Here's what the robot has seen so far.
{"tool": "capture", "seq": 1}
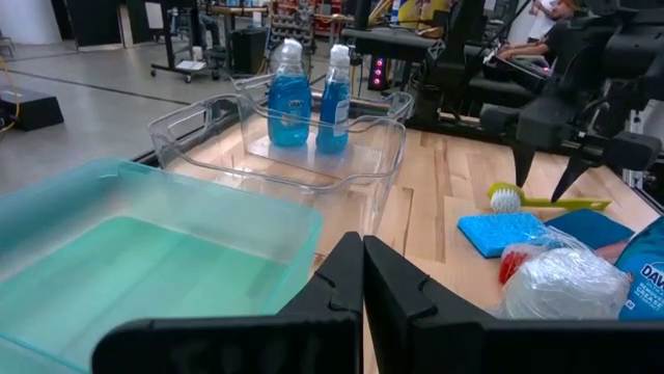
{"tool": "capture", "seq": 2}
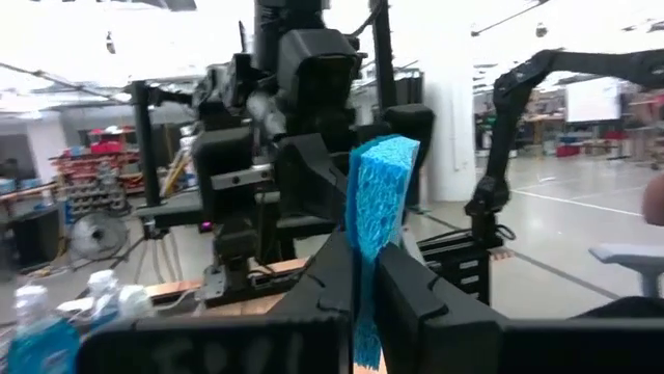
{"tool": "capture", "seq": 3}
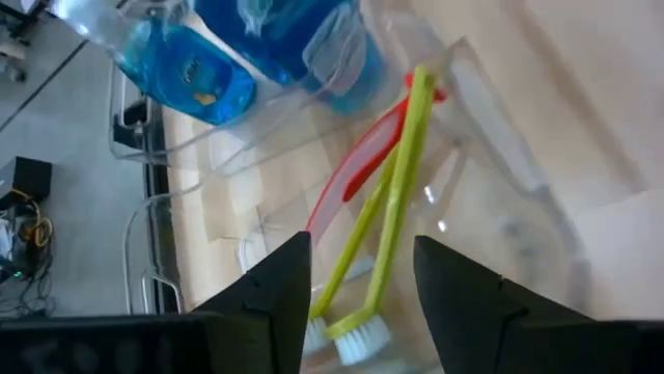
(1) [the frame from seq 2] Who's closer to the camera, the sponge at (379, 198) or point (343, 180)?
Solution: the sponge at (379, 198)
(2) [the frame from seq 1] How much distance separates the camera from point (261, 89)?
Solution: 60.2 cm
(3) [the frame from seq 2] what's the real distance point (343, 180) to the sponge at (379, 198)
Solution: 11.9 cm
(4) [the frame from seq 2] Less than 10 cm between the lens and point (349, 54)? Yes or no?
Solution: no
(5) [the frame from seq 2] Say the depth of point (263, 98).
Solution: 30.0 cm
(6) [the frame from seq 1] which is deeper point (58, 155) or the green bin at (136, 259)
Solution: point (58, 155)
